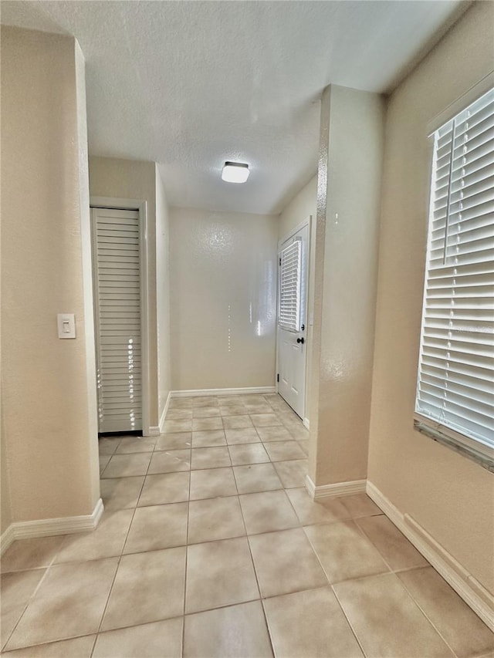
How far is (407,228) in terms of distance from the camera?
149 cm

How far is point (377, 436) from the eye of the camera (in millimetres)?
1745

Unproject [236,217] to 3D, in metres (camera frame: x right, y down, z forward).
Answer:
(-0.14, -1.47, 3.59)

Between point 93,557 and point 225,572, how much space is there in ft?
2.17

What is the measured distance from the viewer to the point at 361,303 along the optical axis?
1.73 metres

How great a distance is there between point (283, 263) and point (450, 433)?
2636 millimetres

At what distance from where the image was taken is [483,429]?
1.10 metres

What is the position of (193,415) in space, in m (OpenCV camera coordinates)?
(-0.61, 0.98, 3.10)

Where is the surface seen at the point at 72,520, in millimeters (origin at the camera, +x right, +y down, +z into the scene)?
(-959, 1050, 1494)

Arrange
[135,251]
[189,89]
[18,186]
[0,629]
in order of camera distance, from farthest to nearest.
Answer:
[135,251] > [189,89] > [18,186] > [0,629]

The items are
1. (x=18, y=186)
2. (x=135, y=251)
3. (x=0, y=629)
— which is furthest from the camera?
(x=135, y=251)

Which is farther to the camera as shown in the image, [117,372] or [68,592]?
[117,372]

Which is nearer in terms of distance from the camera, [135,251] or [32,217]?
[32,217]

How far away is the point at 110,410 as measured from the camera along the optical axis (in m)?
2.58

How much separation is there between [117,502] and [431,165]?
262 centimetres

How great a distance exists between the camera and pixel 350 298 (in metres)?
1.71

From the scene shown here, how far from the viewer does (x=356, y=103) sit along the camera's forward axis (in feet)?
5.31

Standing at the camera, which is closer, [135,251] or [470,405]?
[470,405]

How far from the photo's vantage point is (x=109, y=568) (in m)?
1.29

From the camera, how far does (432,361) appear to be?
4.38 ft

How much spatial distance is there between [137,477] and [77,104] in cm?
229

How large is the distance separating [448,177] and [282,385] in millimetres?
2811

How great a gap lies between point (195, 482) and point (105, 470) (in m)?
0.73
